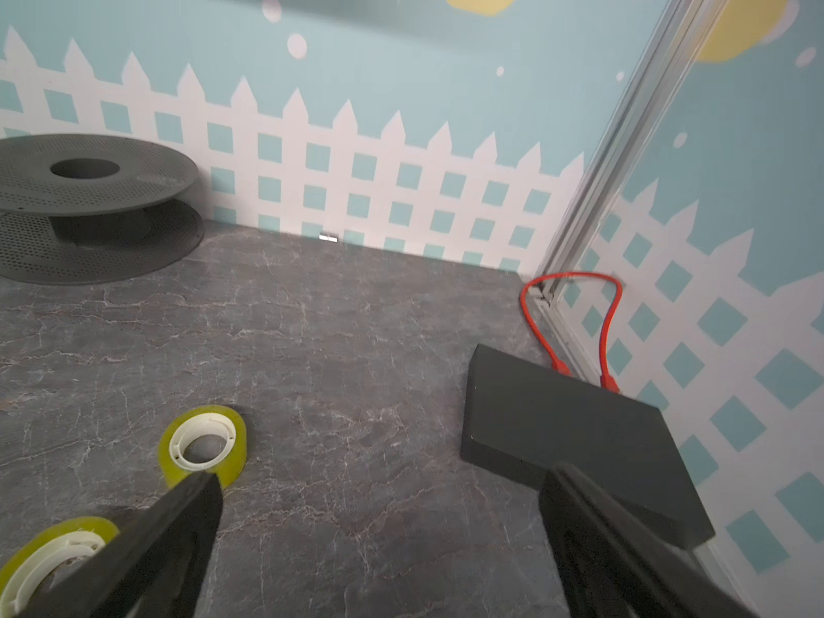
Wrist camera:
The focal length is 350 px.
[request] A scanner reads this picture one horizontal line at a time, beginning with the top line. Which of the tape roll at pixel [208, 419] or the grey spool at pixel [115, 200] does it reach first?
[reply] the grey spool
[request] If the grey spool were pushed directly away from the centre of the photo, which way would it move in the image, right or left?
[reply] left
